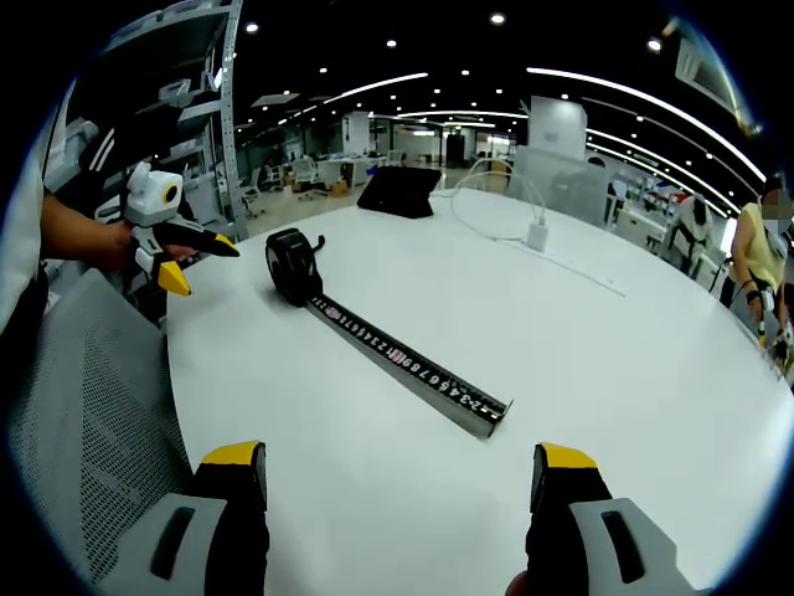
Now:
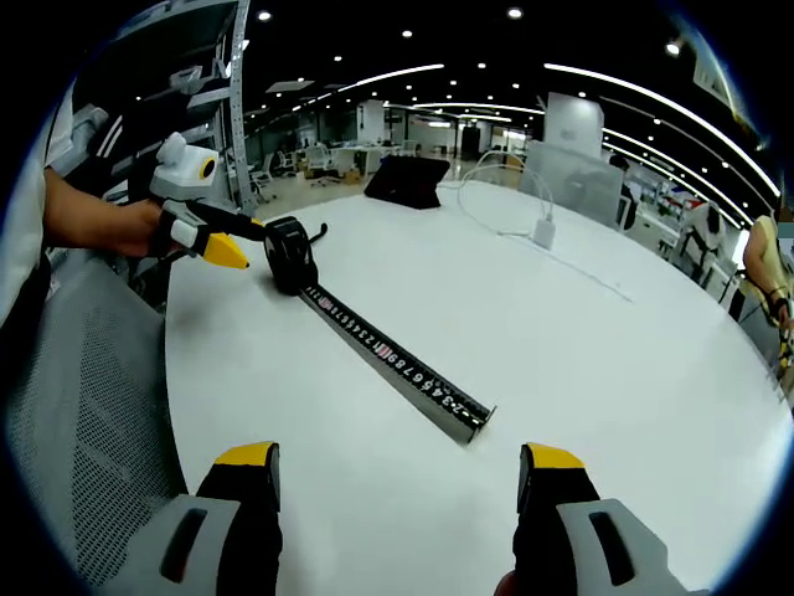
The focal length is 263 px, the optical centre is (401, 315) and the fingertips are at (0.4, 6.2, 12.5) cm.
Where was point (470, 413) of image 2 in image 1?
[489, 409]
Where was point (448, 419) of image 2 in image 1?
[467, 416]
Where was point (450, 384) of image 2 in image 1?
[466, 383]
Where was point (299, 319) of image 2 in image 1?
[305, 328]
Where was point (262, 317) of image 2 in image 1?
[266, 327]
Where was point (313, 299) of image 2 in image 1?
[320, 310]
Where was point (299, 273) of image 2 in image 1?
[304, 285]
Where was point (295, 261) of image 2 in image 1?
[299, 272]
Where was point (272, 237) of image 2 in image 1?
[275, 249]
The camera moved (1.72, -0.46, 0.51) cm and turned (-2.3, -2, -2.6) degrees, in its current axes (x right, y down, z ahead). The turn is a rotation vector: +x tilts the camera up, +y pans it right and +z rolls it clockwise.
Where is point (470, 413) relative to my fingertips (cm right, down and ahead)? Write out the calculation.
Same point in image 1: (489, 409)
Lens distortion: small
Without the rotation = (489, 409) rotated by (2.3, 2, 2.6) degrees = (494, 402)
Disparity in x = 494 - 470 = 24 px
Pixels from centre = 494 - 401 = 93 px
Depth = (focal length · move right - pixels from centre · move ahead) / disparity = (263 · 1.72 - 93 · 0.51) / 24 = (452.36 - 47.43) / 24 = 404.93 / 24 = 16.9 cm
Right of the camera ≈ 4.8 cm
Down from the camera ≈ 6.8 cm
From the fingertips = (right, down, depth) - fingertips = (4.8, 6.8, 16.9) - (0.4, 6.2, 12.5) = (4.4, 0.6, 4.4) cm
Between the fingers? no
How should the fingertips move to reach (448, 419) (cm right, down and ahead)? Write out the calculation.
Same point in image 1: (467, 416)
Lens distortion: too large to triangulate
Estimated depth ≈ 17.1 cm
Right of the camera ≈ 3.3 cm
Down from the camera ≈ 7.2 cm
From the fingertips = (right, down, depth) - fingertips = (3.3, 7.2, 17.1) - (0.4, 6.2, 12.5) = (2.9, 1.0, 4.6) cm
Between the fingers? no
